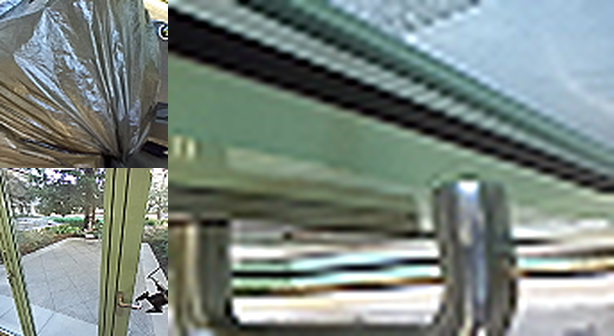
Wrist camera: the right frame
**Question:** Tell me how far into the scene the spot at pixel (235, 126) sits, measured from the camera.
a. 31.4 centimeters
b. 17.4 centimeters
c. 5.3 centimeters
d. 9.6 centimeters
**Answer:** b

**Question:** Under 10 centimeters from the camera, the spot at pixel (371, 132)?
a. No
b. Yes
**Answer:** a

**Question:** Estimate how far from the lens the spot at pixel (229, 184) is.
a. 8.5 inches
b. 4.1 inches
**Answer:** a

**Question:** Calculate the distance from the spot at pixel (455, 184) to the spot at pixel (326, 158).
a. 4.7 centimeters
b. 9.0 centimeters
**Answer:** a

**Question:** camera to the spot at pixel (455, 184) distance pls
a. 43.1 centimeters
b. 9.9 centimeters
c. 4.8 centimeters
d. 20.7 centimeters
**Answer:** d

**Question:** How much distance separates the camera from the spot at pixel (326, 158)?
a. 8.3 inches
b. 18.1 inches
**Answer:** a

